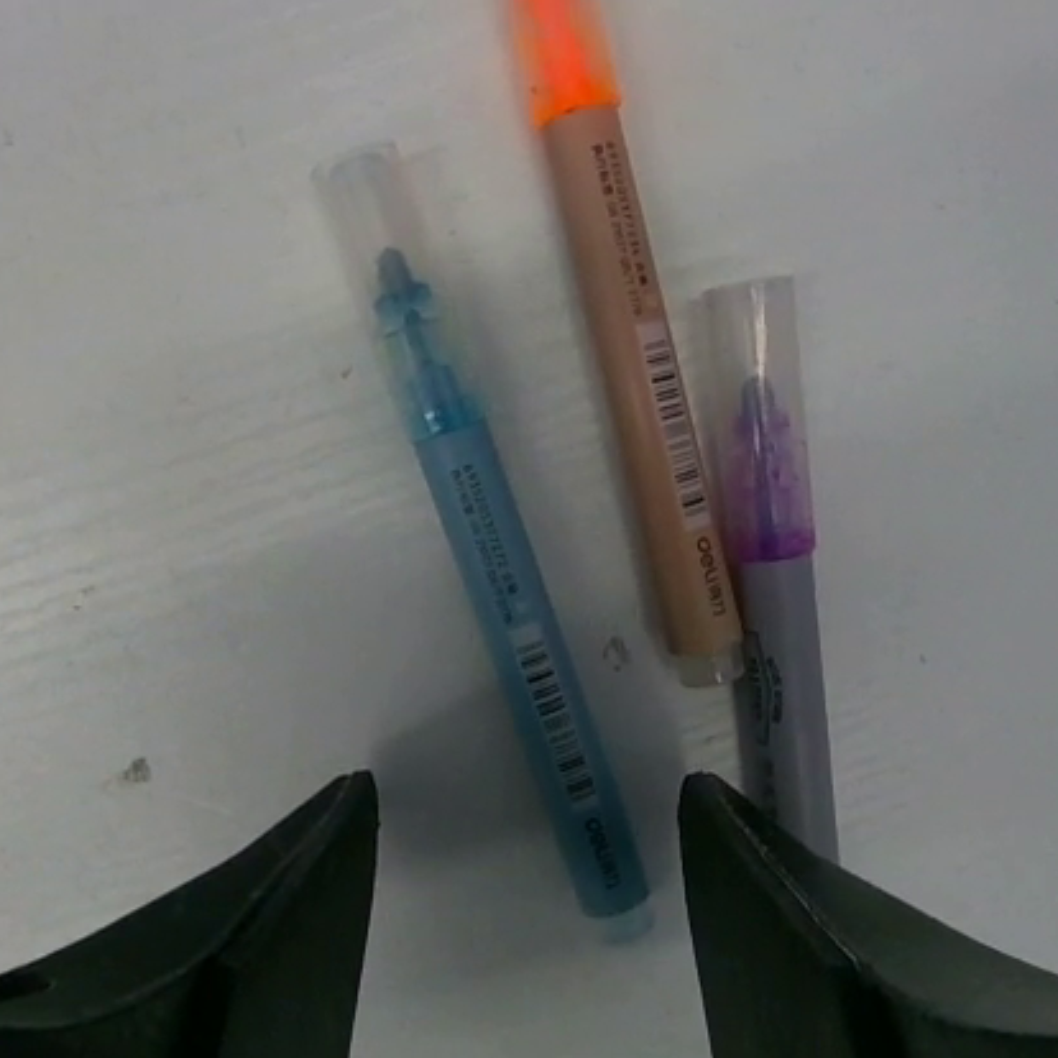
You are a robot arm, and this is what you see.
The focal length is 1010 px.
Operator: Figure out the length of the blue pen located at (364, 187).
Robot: About 124 mm
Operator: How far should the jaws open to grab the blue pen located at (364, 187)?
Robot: About 11 mm
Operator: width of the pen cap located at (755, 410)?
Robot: About 14 mm
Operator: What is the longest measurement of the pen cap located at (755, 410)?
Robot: About 38 mm
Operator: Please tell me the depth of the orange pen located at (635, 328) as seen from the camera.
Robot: About 138 mm
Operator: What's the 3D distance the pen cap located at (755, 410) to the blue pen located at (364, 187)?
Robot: About 63 mm
